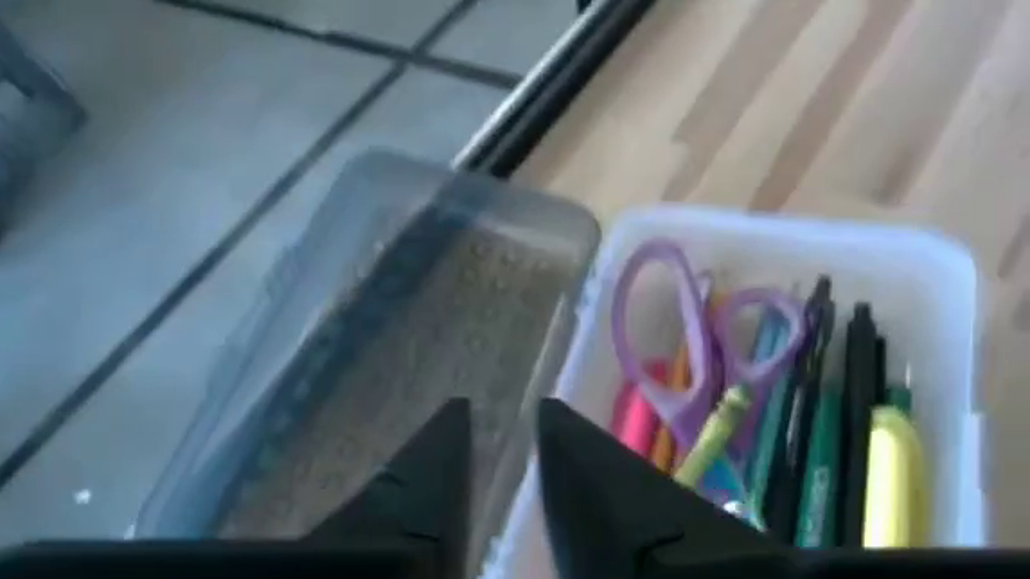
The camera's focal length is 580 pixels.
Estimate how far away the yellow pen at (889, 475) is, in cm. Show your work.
Real size ≈ 2.0 cm
Opposite edges: (867, 475), (926, 475)
Size in the image = 926 - 867 = 59 px
Distance from the camera = focal length * real size / size in the image = 580 * 2.0 / 59 = 19.7 cm
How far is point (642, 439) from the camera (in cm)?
24.4
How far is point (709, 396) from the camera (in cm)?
24.7
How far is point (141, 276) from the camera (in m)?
1.727
